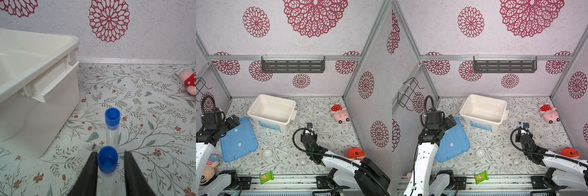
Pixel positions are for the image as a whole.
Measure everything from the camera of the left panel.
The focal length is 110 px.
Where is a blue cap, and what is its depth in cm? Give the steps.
Location: (107, 160)
Opposite edges: (97, 159), (117, 159)
Apparent size = 117 − 97 = 20 px
True size ≈ 1.5 cm
Depth = focal length × true size / apparent size = 110 × 1.5 / 20 = 8.2 cm
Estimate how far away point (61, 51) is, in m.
0.19
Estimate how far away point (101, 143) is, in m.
0.26
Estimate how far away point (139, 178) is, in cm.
6.4
